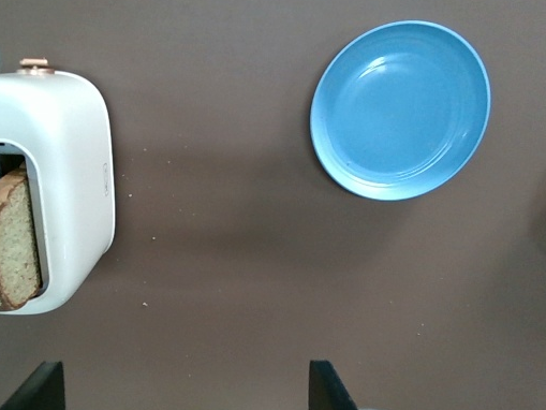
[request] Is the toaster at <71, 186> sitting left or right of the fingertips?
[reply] Left
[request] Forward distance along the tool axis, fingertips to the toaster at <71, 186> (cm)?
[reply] ~22.0 centimetres
